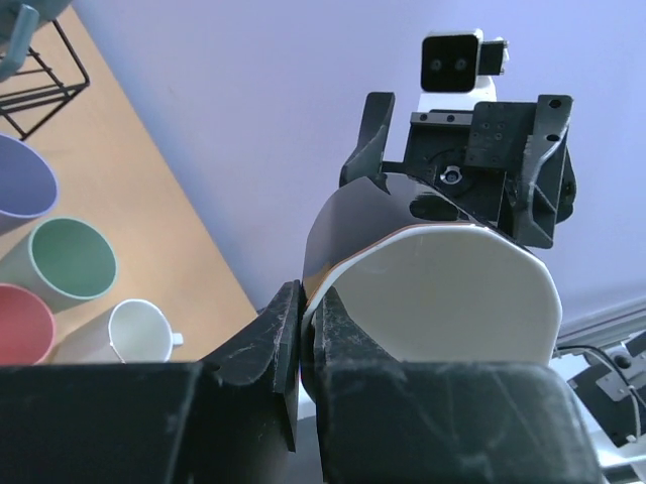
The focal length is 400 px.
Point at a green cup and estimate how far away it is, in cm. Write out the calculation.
Position in the image: (66, 262)
Opposite edges: (35, 294), (98, 231)
Size in pixels = sqrt((98 - 35)^2 + (294 - 231)^2) = 89 px
True size: about 8.9 cm
Distance = focal length * true size / size in pixels = 400 * 8.9 / 89 = 40.0 cm
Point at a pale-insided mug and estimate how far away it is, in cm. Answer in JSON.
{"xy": [131, 333], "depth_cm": 44.7}
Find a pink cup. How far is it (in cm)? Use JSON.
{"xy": [27, 325], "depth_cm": 35.1}
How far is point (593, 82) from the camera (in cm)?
65.3
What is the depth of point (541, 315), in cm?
12.8
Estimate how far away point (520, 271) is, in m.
0.13
